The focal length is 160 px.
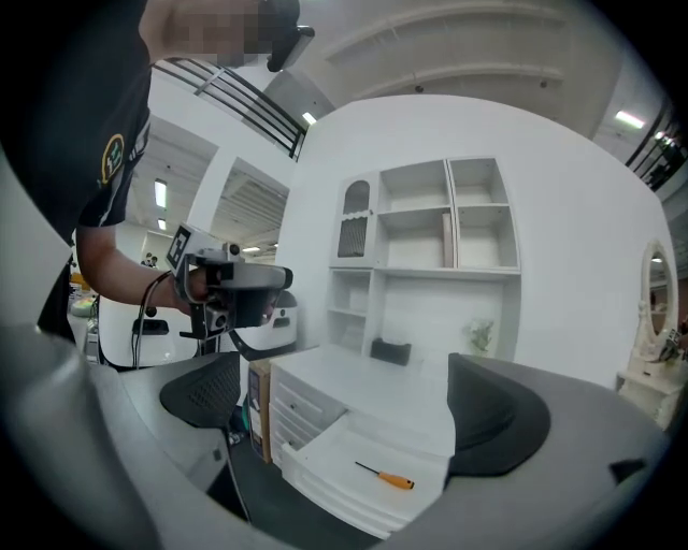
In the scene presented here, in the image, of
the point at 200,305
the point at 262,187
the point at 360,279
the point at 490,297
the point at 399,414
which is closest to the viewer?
the point at 200,305

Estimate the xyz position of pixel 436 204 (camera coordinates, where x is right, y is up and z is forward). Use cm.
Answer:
(63.4, 48.0, 95.9)

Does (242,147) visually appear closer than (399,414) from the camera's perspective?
No

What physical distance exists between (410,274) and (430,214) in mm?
357

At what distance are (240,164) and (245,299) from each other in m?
2.022

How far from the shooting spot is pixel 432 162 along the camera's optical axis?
0.775m

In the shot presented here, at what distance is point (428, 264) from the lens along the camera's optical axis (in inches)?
37.20

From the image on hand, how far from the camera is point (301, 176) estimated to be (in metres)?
1.835

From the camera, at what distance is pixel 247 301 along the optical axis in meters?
0.201

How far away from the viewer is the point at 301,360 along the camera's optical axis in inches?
28.67

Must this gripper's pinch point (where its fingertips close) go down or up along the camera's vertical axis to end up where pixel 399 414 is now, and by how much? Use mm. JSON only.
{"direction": "down", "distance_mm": 374}

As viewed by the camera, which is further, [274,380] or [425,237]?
[425,237]

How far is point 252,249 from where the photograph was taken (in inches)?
196.34

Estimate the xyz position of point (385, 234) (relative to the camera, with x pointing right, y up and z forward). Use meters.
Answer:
(0.276, 0.267, 1.026)

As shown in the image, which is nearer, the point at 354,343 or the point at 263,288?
the point at 263,288

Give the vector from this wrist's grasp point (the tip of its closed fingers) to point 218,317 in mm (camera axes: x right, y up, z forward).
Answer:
(-158, -3, 74)

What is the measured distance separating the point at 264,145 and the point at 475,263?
2.376 meters

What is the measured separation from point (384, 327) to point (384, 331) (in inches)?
1.10

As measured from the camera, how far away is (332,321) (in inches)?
39.41

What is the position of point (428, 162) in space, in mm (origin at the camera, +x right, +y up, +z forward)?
(505, 670, 786)

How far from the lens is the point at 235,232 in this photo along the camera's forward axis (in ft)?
12.315

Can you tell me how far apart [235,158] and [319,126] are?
1.426m

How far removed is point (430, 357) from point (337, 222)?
102.0 centimetres

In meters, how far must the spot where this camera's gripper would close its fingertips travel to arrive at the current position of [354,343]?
1.050

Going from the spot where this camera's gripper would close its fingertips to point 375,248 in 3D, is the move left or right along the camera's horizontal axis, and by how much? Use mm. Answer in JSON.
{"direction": "right", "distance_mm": 188}

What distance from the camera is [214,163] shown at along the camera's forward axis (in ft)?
3.692

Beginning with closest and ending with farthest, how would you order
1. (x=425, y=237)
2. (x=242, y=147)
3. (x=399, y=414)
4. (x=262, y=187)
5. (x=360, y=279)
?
(x=399, y=414) < (x=425, y=237) < (x=360, y=279) < (x=242, y=147) < (x=262, y=187)
